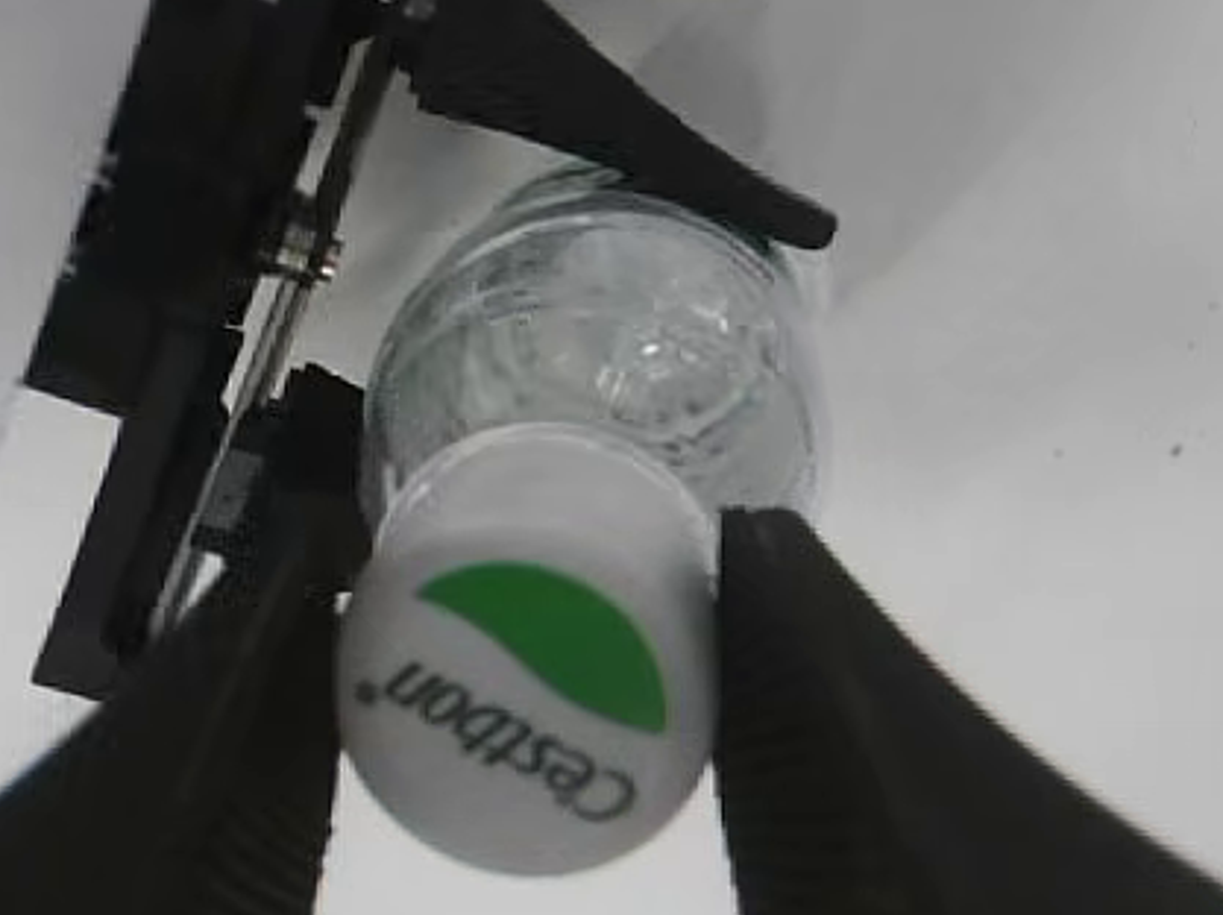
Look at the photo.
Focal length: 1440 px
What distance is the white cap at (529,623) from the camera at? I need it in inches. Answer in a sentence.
The white cap at (529,623) lies at roughly 4.4 inches from the camera.
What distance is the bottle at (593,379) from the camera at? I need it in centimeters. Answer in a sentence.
The depth of the bottle at (593,379) is 16.5 centimeters.
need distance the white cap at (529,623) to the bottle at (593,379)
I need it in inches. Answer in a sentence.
The distance from the white cap at (529,623) to the bottle at (593,379) is 2.2 inches.
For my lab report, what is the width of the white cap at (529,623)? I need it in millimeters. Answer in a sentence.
Side to side, the width of the white cap at (529,623) is about 29 millimeters.
